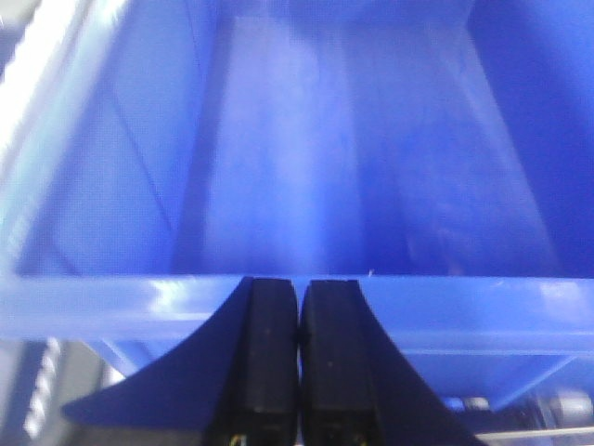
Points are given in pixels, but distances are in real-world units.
straight-line distance the spot at pixel column 389, row 334 to the spot at pixel column 62, row 181:
0.154 meters
depth margin the spot at pixel column 580, row 370 over the spot at pixel column 332, row 428:
0.162 meters
distance the spot at pixel column 99, row 254 to the blue bin located at column 353, row 186:
0.237 meters
the blue bin located at column 353, row 186 distance from lens:
0.413 meters
